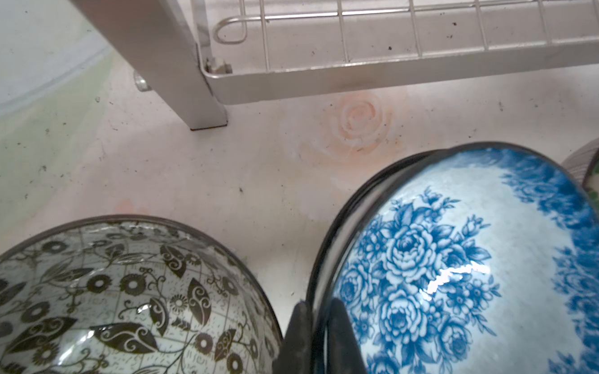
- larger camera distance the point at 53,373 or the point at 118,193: point at 118,193
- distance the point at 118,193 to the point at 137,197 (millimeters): 9
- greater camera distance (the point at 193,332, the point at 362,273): point at 193,332
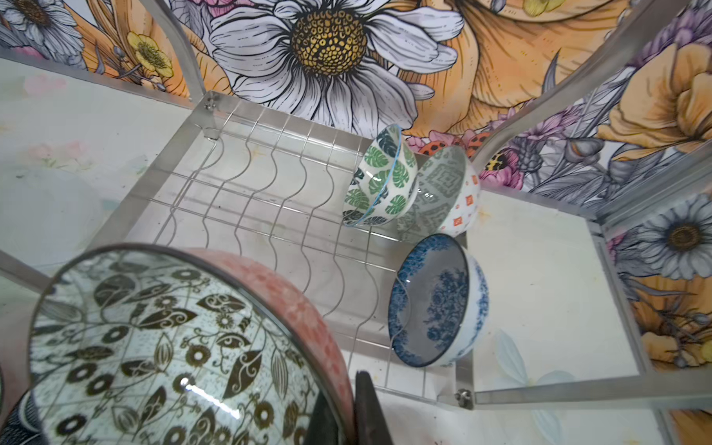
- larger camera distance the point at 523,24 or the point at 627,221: point at 627,221
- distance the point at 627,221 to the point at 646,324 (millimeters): 168
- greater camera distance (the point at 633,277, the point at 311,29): point at 633,277
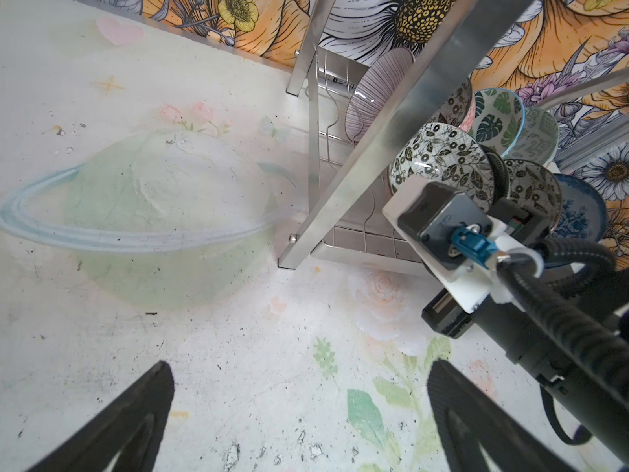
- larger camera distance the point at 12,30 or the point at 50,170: point at 12,30
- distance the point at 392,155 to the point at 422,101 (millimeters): 33
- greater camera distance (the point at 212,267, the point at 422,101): point at 212,267
